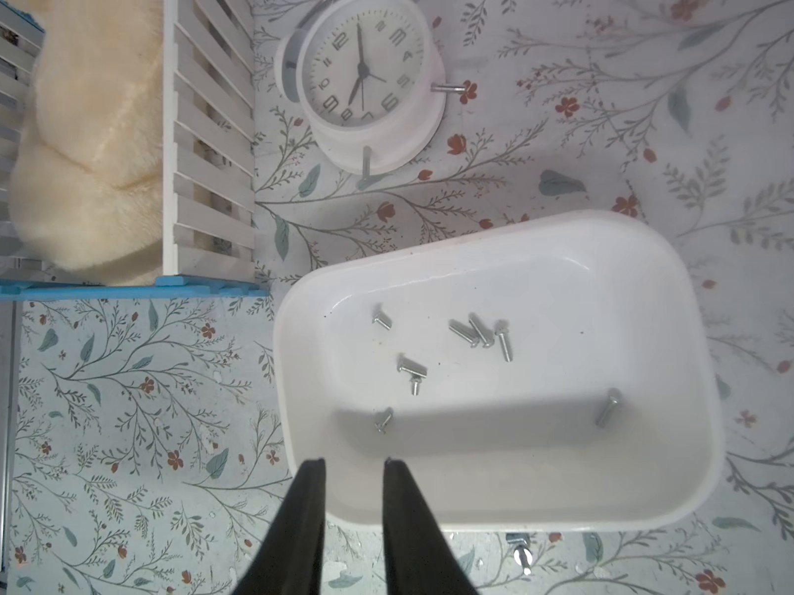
The forward offset of the round white clock from the gripper's fingertips along the approach axis is 226 millimetres.
The arm's lateral step to align the jaws with the screw near <480, 327> is 98 millimetres right.
For a straight-on approach to the round white clock, shift the end effector 5 millimetres right and 115 millimetres up.
Measured along the approach axis, the fingertips are short of the screw near <480, 327> by 159 millimetres.
